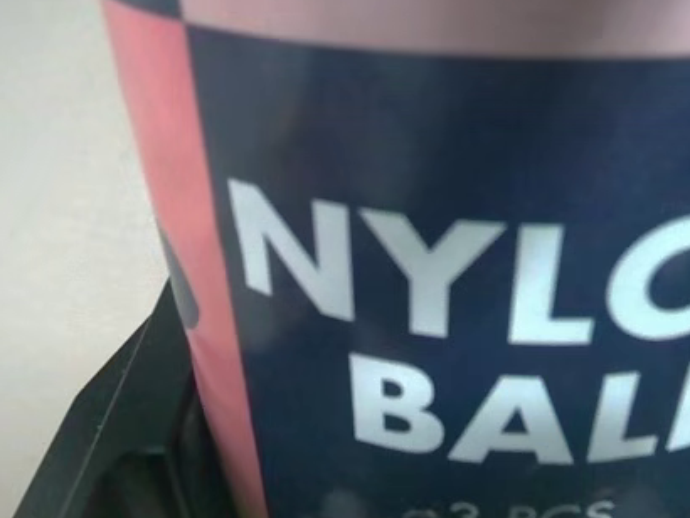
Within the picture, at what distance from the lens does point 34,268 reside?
0.129 metres

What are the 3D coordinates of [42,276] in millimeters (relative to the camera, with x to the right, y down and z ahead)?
(-57, 3, 128)

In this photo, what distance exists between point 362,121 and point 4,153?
0.119 metres

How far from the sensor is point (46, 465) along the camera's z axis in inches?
2.35

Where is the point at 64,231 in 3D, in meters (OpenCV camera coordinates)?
(-0.054, -0.006, 0.132)

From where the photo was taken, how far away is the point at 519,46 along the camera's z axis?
1.49 inches

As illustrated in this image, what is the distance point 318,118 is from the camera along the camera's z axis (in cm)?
4.3

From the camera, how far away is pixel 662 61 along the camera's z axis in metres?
0.037

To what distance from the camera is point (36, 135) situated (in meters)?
0.139

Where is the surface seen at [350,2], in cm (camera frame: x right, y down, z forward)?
(0.0, -1.5, 3.9)

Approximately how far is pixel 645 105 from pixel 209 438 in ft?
0.156

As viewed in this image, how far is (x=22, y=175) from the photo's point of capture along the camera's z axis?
0.446 ft

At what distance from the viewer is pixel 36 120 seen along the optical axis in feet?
0.461

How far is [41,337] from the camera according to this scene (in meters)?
0.124

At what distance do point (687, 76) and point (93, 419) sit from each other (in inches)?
2.20
